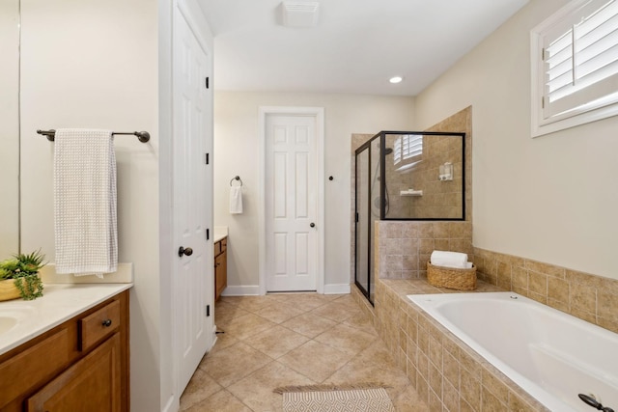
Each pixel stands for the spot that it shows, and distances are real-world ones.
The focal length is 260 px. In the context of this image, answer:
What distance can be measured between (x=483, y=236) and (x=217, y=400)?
2308 millimetres

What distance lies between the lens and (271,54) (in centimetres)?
237

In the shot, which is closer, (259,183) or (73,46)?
(73,46)

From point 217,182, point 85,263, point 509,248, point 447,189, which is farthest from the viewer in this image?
point 217,182

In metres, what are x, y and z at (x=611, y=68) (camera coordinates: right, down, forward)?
(1.49, -0.68, 1.26)

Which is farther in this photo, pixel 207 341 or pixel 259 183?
pixel 259 183

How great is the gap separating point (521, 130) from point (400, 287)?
4.68ft

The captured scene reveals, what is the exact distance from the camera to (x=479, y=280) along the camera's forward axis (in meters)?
2.19

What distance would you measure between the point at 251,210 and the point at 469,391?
2575 millimetres

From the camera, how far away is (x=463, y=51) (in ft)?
7.61

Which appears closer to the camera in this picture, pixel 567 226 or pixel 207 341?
pixel 567 226

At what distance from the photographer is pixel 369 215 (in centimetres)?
271

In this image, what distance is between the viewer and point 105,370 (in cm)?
107

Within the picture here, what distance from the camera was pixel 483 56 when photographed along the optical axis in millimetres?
2148

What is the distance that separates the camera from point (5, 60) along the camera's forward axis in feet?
3.85

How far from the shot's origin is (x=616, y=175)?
1271 millimetres

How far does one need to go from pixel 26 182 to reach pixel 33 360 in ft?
2.84

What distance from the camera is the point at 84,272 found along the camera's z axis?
1.13m

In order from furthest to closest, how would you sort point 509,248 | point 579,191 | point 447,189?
point 447,189 > point 509,248 > point 579,191

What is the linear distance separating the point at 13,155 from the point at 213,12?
1.51m

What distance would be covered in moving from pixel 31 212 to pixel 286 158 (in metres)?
2.37

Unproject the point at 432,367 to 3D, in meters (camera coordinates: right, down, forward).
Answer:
(0.68, 0.89, 1.41)

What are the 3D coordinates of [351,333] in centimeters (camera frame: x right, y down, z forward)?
(38, 113, 228)
